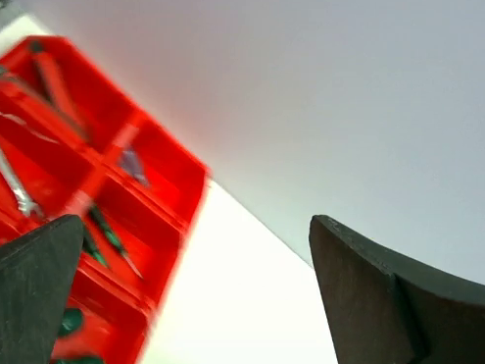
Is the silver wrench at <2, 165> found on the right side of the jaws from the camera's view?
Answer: no
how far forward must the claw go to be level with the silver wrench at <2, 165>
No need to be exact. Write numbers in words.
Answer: twenty-four centimetres
